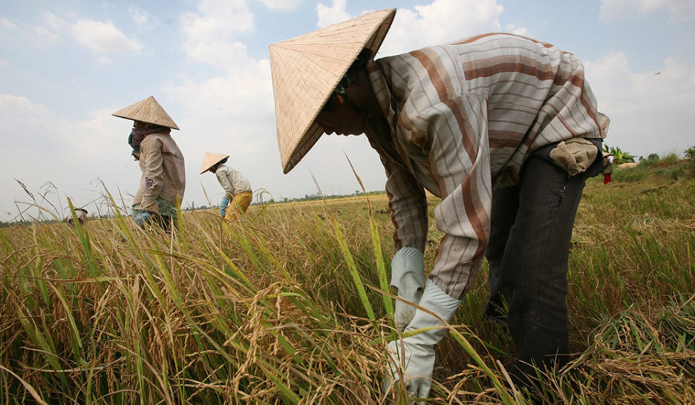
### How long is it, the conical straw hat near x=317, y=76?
42.6 centimeters

